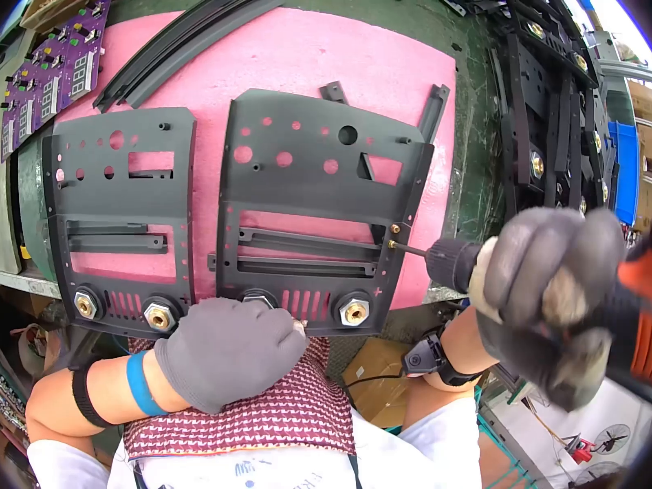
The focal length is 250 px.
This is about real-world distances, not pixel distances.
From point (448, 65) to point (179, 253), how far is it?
0.304 meters

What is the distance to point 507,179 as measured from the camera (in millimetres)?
218

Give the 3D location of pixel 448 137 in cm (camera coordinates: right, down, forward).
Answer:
(12.1, -10.4, 20.9)

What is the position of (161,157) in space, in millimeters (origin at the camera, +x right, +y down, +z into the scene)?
(-126, -68, 154)

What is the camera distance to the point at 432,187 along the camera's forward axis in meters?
0.221

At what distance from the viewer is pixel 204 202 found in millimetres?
175

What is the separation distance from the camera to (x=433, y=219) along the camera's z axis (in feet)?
0.772

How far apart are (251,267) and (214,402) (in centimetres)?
11.1

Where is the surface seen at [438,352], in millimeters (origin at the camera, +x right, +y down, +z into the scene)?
(115, 110, 219)

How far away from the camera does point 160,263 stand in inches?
7.10

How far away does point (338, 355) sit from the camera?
1.264 metres

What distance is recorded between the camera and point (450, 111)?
0.201 metres

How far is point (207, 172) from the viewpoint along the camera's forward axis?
0.169m

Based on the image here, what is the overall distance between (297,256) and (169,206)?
111 millimetres

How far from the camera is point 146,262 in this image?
17.8 centimetres
